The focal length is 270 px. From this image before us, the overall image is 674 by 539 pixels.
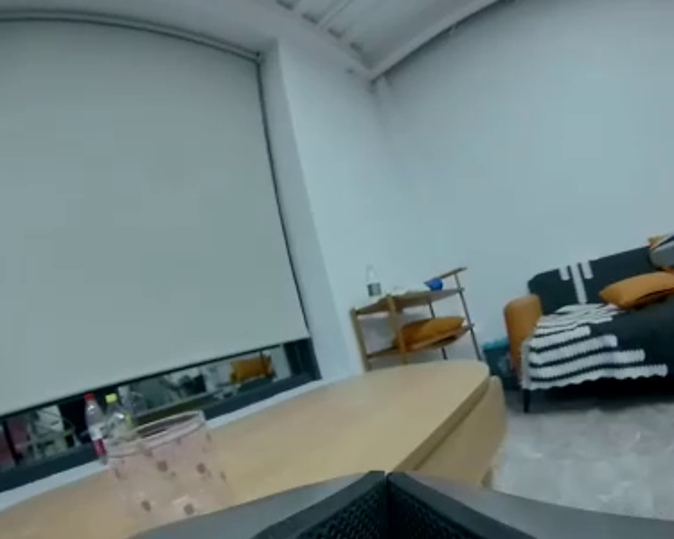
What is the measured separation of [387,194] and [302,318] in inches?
41.28

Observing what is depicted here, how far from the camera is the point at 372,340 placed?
1328 mm

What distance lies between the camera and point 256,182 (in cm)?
146.3

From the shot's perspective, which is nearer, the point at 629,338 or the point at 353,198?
the point at 629,338

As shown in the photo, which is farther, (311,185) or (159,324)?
(311,185)

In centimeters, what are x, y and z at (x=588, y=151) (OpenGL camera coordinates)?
(143.8, 81.4, -123.2)

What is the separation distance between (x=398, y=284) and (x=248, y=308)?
0.864 m

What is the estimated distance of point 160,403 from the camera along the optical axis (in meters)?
0.913

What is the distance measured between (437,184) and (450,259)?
57.4 cm

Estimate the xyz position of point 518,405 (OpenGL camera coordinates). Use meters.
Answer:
(0.926, -0.658, -1.072)

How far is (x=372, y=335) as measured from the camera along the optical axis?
1.341 meters

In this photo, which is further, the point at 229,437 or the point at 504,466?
the point at 504,466

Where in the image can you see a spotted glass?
(166, 460)

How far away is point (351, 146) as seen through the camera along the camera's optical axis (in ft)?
5.842

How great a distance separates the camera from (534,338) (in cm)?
92.3

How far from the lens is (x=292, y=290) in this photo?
4.513 feet

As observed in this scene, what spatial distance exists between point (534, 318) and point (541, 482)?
813 millimetres

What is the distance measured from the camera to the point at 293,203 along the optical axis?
1.447m
